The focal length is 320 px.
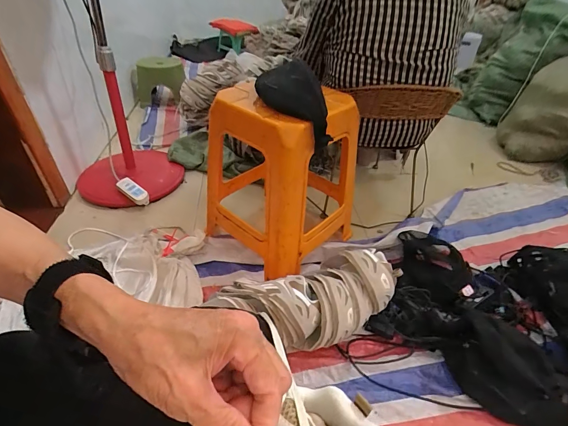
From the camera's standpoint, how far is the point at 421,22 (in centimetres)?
83.5

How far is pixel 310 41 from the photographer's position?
3.237 ft

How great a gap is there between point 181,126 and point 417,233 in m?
1.242

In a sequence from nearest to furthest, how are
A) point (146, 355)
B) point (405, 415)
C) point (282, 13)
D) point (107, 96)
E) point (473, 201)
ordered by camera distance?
1. point (146, 355)
2. point (405, 415)
3. point (107, 96)
4. point (473, 201)
5. point (282, 13)

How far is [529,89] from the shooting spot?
1680mm

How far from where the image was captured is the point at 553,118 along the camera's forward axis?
1.519 m

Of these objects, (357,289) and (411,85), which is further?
(411,85)

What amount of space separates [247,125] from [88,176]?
2.495 feet

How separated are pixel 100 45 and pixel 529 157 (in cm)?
191.2

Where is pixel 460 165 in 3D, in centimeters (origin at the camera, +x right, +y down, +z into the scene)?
(91.5, -24.8, 165.3)

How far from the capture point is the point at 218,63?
142.5 centimetres

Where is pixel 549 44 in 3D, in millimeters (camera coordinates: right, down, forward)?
(1396, -888, 1671)

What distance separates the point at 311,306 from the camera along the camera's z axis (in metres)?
0.720

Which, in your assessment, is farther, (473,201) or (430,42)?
(473,201)

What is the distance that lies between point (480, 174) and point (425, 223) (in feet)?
2.649

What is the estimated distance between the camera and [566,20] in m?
1.586

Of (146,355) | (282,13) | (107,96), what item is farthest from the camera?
(282,13)

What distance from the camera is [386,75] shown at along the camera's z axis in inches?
33.50

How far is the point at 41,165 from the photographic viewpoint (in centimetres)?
101.6

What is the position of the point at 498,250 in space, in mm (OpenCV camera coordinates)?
(733, 127, 1086)

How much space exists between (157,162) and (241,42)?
1.297 m

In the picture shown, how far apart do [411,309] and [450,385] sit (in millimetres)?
185

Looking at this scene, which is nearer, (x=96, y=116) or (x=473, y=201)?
(x=96, y=116)
